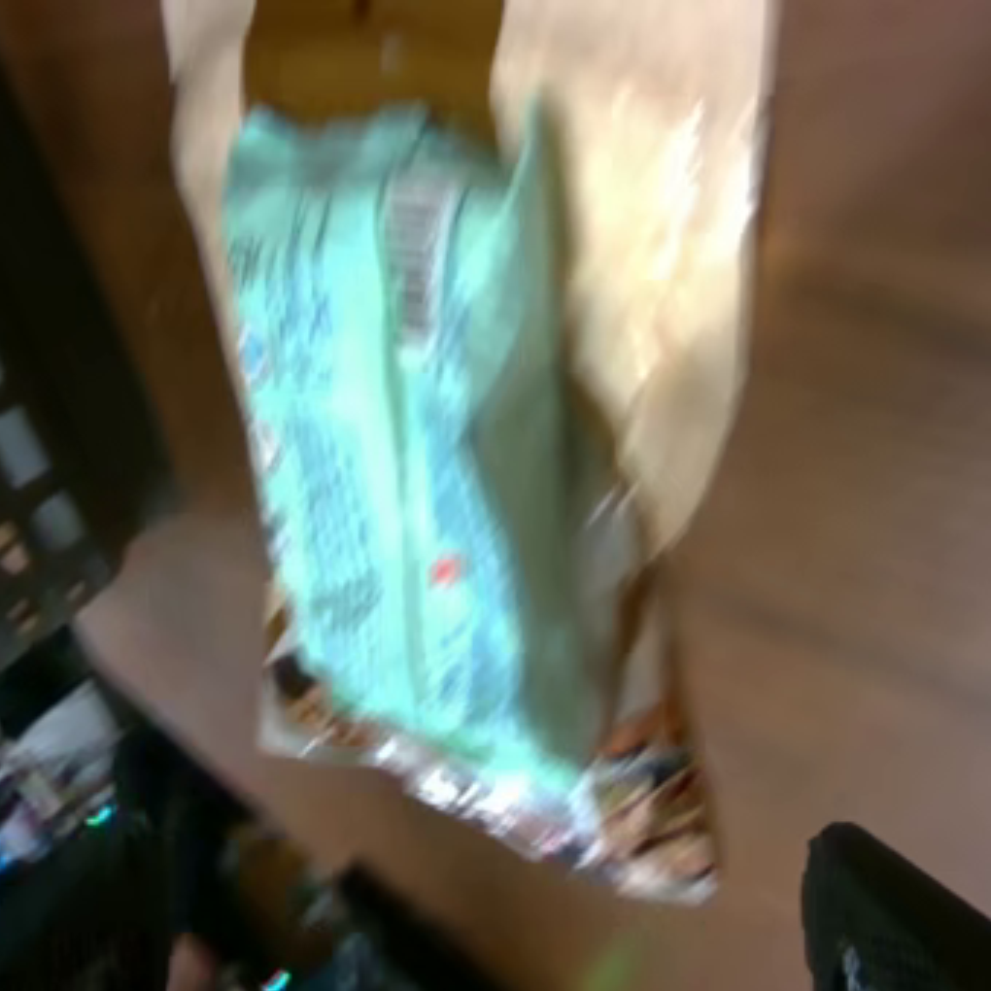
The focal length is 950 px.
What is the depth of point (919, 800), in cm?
17.9
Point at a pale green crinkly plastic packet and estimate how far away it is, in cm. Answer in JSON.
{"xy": [392, 234], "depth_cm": 14.9}
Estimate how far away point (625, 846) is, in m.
0.228
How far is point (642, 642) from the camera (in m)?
0.207
